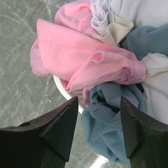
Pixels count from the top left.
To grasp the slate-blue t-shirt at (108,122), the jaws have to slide right.
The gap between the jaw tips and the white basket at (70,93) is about 9.6 cm.
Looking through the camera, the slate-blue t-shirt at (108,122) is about 17.4 cm away.
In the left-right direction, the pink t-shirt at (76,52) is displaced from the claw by 3.5 cm to the left.
